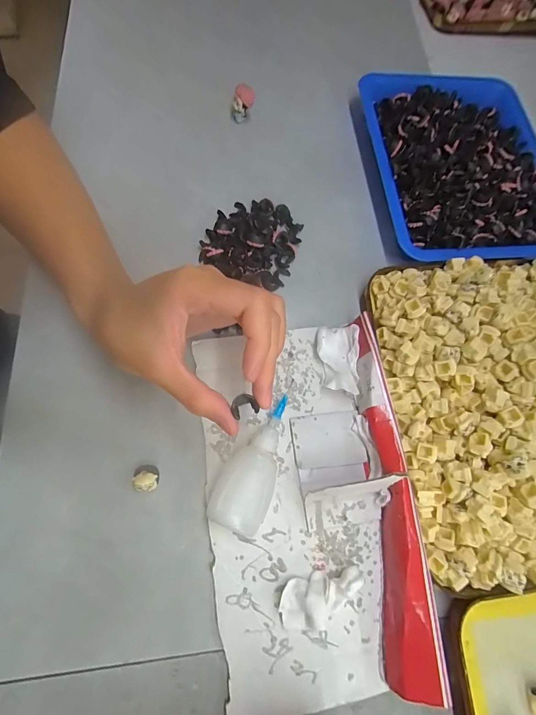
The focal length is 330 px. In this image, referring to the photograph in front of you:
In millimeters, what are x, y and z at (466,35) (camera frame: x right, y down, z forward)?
(252, -408, 417)

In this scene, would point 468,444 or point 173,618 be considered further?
point 468,444

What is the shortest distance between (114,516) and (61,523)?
0.033 meters

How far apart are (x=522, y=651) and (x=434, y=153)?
38.1 centimetres

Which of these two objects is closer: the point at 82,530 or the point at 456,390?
the point at 82,530

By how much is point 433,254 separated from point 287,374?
15.8 cm

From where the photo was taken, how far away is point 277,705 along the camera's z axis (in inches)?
7.53

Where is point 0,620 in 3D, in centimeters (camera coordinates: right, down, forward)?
(-15.7, 15.4, 19.4)

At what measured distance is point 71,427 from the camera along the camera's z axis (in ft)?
0.766

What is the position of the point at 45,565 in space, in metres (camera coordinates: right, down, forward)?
(-0.138, 0.129, 0.204)

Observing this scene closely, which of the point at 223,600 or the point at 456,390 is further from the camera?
the point at 456,390

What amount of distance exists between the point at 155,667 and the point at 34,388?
0.192 meters

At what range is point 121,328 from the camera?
183 mm

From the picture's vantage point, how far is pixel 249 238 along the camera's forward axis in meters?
0.268

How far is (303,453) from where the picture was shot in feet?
0.772

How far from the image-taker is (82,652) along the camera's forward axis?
19.3cm

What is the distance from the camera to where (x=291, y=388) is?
9.90 inches

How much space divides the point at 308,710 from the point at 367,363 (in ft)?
0.703

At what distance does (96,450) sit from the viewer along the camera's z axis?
9.10 inches

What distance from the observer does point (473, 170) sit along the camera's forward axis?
0.280 m

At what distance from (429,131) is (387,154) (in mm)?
42
